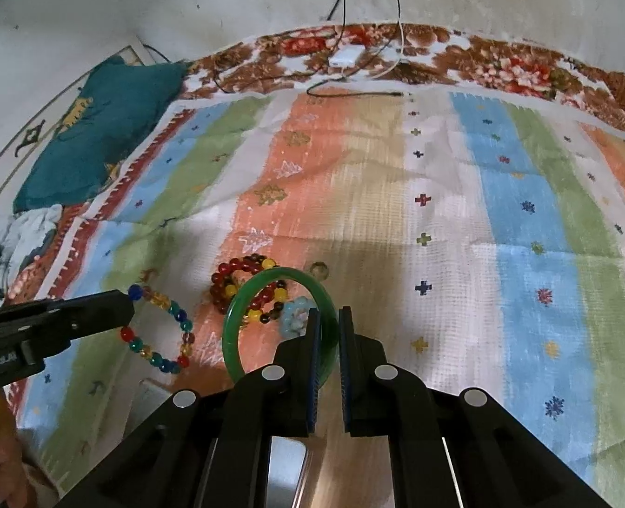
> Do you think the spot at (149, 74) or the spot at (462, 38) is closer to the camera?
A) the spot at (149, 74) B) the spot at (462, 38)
B) the spot at (462, 38)
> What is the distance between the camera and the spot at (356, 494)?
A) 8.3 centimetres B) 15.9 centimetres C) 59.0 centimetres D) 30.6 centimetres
B) 15.9 centimetres
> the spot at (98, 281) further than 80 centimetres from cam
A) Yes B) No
B) No
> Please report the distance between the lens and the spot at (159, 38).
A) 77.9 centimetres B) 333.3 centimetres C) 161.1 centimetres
A) 77.9 centimetres
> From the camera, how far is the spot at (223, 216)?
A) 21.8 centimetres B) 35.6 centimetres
B) 35.6 centimetres
